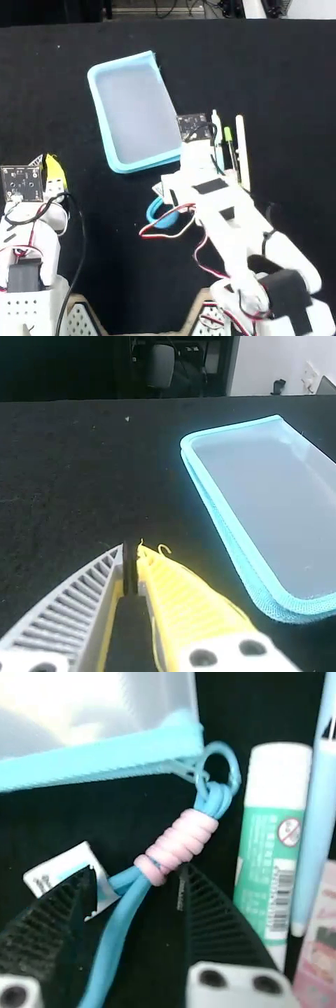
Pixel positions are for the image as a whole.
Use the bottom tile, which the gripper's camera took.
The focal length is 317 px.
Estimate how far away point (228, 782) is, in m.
0.134
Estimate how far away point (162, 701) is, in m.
0.136
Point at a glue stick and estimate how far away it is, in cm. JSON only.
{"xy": [271, 847], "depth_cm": 11.7}
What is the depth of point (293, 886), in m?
0.120
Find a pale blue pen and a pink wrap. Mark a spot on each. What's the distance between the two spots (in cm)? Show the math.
Pale blue pen: at (324, 776), depth ≈ 11.8 cm
Pink wrap: at (180, 844), depth ≈ 12.9 cm
Offset in the image plane ≈ 5.7 cm
Depth offset = 12.9 - 11.8 = 1.1 cm
Straight-line distance = √(offset in the image plane² + depth offset²) = √(5.7² + 1.1²) = 5.8 cm
